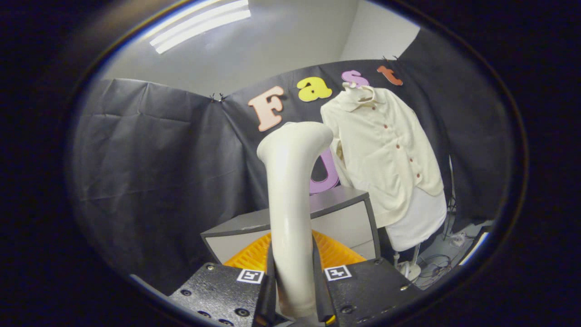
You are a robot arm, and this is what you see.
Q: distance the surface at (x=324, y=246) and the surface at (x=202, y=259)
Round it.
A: 63 centimetres.
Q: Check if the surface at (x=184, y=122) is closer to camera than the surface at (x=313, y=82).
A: Yes.
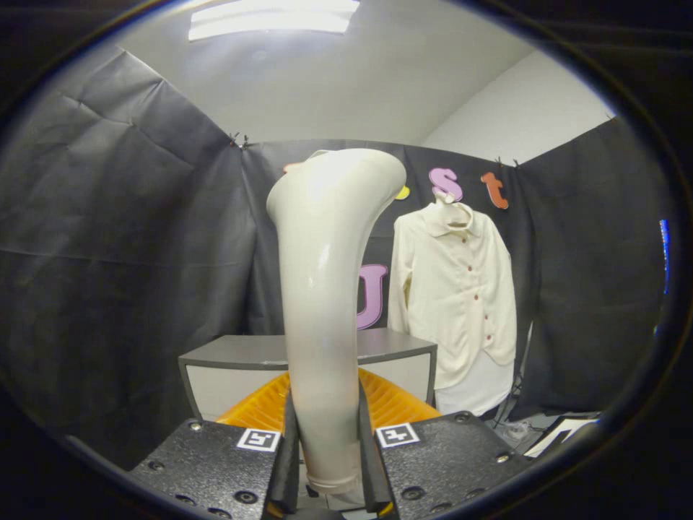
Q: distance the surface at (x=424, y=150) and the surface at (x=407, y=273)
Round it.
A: 98 centimetres.
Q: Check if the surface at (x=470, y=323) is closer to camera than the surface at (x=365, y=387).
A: No.
